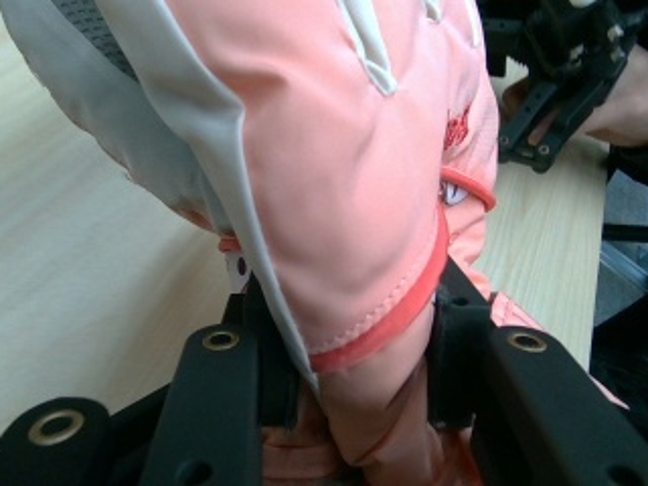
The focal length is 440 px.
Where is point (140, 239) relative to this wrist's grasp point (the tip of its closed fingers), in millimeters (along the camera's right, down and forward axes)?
(-88, -9, 82)

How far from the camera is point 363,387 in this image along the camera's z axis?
75mm

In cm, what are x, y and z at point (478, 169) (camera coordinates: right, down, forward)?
(4.2, -2.0, 12.0)

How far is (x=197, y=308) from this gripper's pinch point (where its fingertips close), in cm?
10.2

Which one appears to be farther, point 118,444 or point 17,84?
point 17,84

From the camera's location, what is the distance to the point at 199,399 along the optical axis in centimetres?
5.8

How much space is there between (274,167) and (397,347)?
0.121 feet

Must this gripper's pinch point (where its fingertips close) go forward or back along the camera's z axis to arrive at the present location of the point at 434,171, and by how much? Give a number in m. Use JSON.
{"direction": "back", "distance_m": 0.035}

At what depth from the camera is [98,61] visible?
0.07 meters

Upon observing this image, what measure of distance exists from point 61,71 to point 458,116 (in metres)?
0.08

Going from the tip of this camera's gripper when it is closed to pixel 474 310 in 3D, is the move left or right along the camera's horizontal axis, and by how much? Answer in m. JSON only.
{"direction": "right", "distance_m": 0.021}

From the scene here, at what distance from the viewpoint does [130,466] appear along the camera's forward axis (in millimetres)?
61

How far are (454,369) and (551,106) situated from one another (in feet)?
0.79

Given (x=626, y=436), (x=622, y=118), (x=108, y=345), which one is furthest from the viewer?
(x=622, y=118)

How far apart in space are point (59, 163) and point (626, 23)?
0.963 feet

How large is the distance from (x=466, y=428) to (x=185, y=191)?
6.8 cm

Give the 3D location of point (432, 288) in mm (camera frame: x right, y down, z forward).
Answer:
(19, 8, 79)

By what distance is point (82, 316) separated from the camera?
17.2 cm

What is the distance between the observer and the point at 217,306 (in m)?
0.20

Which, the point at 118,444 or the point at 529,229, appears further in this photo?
the point at 529,229

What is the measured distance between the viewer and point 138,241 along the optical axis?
7.66 inches

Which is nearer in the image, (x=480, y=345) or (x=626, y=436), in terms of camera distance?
(x=626, y=436)

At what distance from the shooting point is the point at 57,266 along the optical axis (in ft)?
0.58

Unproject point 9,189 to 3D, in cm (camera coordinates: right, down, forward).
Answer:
(-13.5, -2.3, 18.2)

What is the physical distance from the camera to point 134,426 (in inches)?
2.52

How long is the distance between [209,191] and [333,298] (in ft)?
0.09

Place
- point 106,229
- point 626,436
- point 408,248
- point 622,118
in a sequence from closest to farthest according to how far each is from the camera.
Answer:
point 626,436
point 408,248
point 106,229
point 622,118
